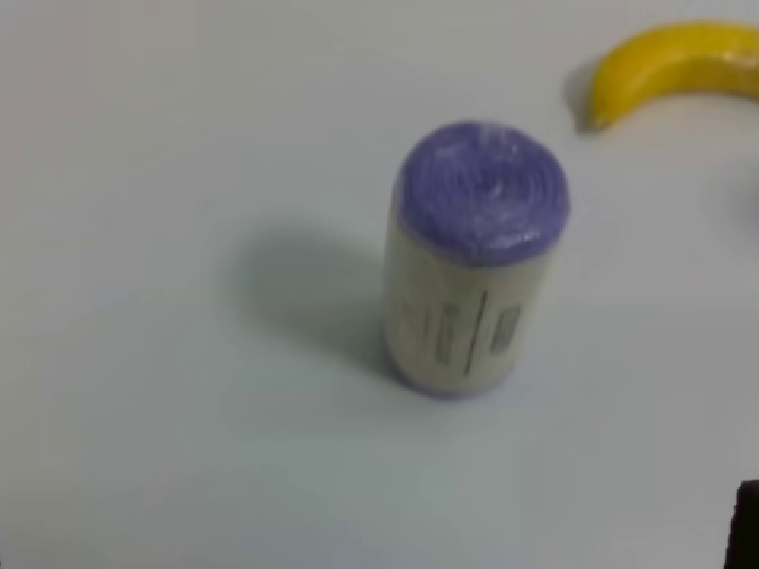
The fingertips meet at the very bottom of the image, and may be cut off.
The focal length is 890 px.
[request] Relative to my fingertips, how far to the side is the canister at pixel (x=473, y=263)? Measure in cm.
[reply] right 4.4
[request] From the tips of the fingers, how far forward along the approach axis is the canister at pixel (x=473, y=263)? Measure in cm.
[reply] 18.4
